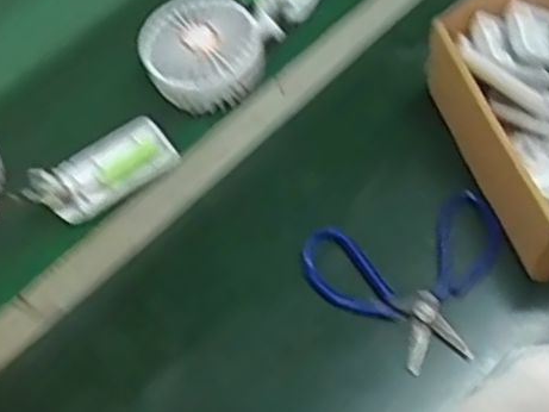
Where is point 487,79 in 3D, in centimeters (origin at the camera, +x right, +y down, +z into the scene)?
(14.2, -8.4, 49.6)

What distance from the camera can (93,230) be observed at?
1.809ft

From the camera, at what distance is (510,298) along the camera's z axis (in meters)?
0.475

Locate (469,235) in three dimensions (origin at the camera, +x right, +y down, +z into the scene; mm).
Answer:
(131, 20, 497)

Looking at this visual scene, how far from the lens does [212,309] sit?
495mm

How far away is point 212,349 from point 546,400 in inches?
8.98

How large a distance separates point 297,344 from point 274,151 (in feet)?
0.469

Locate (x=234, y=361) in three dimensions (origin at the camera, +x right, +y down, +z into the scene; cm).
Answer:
(-2.6, 10.0, 48.0)

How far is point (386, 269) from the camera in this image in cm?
49.4

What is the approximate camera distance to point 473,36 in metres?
0.511

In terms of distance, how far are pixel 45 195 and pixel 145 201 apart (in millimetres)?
69

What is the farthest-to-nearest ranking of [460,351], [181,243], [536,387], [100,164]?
[100,164]
[181,243]
[460,351]
[536,387]

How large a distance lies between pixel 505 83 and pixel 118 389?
32.1 cm

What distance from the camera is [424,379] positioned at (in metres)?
0.456

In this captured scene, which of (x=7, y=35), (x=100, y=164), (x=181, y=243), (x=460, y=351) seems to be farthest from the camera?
(x=7, y=35)

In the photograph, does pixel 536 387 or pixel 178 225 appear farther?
pixel 178 225

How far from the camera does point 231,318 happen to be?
491 millimetres

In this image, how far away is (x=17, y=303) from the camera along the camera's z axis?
52.6 cm

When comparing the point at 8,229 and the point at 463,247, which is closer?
the point at 463,247

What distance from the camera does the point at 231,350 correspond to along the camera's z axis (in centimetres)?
48.2

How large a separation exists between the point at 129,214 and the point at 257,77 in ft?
0.465

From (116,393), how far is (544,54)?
0.364m

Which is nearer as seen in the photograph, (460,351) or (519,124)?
(460,351)
